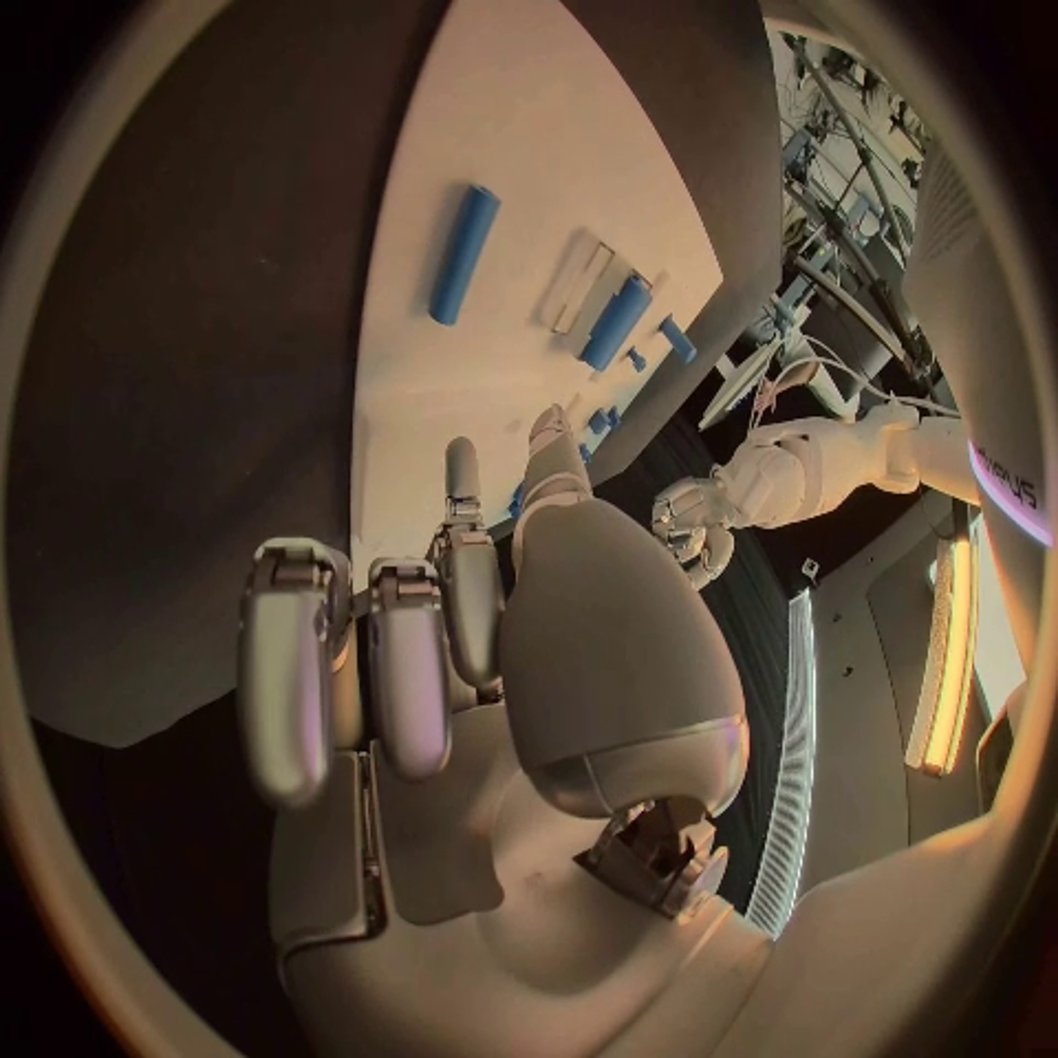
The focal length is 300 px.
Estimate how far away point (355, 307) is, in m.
0.104
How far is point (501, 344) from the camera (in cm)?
17.4
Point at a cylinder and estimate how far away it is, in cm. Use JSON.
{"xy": [616, 320], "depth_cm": 17.5}
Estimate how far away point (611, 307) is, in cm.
17.1
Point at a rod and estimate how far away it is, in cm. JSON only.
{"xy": [463, 252], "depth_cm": 9.9}
